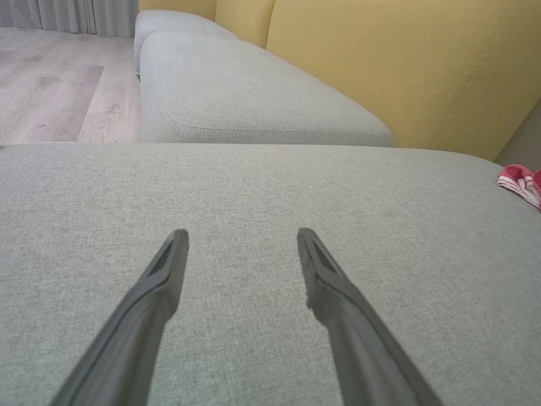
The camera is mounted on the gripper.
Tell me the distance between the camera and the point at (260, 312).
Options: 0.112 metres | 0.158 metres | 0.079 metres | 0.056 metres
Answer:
0.158 metres
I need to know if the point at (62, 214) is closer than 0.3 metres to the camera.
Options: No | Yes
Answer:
Yes
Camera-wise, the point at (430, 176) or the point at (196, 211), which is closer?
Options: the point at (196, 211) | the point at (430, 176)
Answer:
the point at (196, 211)
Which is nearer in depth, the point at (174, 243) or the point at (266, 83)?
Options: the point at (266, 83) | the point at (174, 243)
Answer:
the point at (174, 243)
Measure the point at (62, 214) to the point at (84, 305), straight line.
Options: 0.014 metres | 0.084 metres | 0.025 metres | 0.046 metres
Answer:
0.084 metres
